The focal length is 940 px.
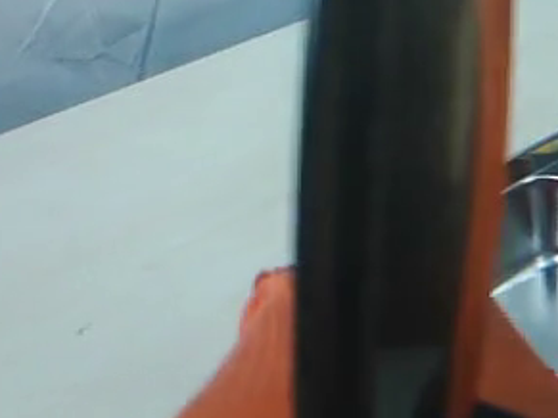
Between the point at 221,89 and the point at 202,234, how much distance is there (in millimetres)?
154

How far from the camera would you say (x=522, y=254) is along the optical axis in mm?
459

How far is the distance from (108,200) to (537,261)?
0.26 m

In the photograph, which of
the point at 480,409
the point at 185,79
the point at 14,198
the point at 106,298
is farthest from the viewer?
the point at 185,79

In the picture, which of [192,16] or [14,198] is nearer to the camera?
[14,198]

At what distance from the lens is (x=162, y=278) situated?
517 millimetres

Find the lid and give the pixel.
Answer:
[397, 50]

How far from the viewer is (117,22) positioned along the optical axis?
0.72m

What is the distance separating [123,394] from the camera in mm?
460

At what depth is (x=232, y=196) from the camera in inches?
22.01

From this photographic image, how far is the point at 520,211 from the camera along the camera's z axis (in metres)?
0.45

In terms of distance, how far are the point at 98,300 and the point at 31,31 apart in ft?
0.90

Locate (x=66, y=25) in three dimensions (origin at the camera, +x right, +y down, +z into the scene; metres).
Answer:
(-0.158, -0.136, 0.709)

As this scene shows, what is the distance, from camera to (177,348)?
18.72 inches

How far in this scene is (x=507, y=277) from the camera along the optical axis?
460mm

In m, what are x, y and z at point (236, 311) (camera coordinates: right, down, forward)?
(-0.020, 0.050, 0.486)

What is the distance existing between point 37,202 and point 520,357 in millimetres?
530
